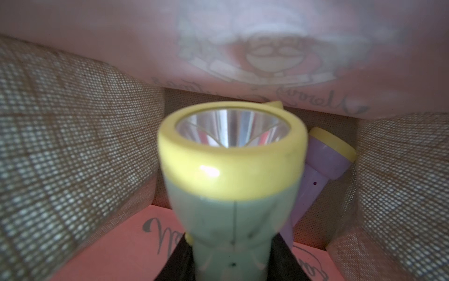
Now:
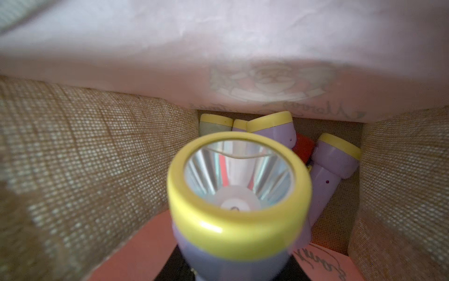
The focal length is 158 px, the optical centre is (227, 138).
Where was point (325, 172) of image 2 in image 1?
[313, 173]
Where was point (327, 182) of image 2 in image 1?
[314, 183]
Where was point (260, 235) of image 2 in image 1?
moved
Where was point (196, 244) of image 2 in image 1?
moved
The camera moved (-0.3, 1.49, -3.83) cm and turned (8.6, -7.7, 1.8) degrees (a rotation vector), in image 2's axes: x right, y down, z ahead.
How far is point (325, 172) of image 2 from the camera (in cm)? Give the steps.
Match in image 1: (313, 173)
Lens distortion: small
Corrected for the turn = (313, 173) rotated by (-8.6, 7.7, -1.8) degrees = (350, 200)
Disparity in y = 200 - 172 = 28 px
Pixels from centre = 200 - 138 = 62 px
Depth = (focal length · move down - pixels from centre · move ahead) / disparity = (158 · 1.49 - 62 · (-3.83)) / 28 = (235.42 - (-237.46)) / 28 = 472.88 / 28 = 16.9 cm
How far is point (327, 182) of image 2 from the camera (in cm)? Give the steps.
Match in image 1: (314, 183)
Lens distortion: small
Corrected for the turn = (314, 183) rotated by (-8.6, 7.7, -1.8) degrees = (353, 212)
Disparity in y = 212 - 182 = 30 px
Pixels from centre = 212 - 138 = 74 px
Depth = (focal length · move down - pixels from centre · move ahead) / disparity = (158 · 1.49 - 74 · (-3.83)) / 30 = (235.42 - (-283.42)) / 30 = 518.84 / 30 = 17.3 cm
